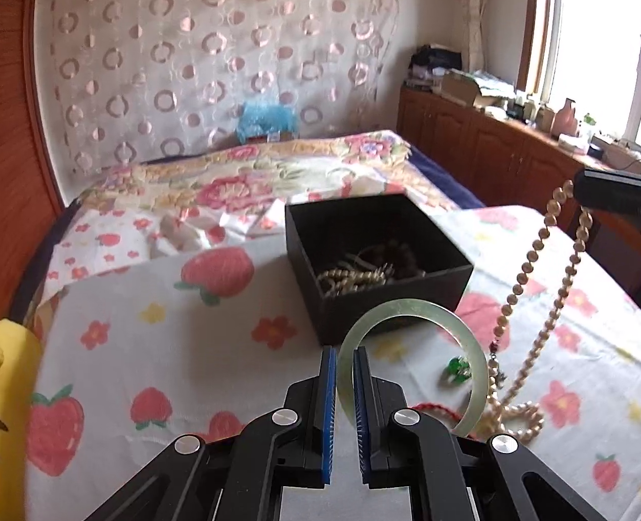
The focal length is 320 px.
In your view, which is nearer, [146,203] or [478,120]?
[146,203]

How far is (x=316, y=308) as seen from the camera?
0.225 metres

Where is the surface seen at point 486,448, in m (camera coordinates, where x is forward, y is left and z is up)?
(0.060, -0.041, -0.047)

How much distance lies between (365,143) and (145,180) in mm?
967

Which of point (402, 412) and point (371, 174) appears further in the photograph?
point (371, 174)

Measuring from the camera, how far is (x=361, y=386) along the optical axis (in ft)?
0.303

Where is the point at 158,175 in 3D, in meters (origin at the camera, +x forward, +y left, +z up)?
(1.138, 0.665, 0.351)

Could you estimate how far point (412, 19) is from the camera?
1666 millimetres

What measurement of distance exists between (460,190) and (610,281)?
85.3 centimetres

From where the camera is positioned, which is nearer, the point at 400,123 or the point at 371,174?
the point at 371,174

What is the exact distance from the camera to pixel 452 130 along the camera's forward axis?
1.650 meters

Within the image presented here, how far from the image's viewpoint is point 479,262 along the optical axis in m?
0.320

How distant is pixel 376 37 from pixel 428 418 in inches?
89.06

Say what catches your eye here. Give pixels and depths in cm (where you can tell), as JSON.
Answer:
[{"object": "flowered cloth", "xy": [151, 339], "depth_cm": 23.6}, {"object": "green bangle", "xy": [422, 319]}, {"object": "pearl necklace", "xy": [533, 256]}]

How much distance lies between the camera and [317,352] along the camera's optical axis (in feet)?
0.762

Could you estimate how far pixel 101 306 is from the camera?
0.262 meters

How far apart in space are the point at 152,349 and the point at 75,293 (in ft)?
0.488

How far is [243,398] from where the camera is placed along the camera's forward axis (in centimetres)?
20.1
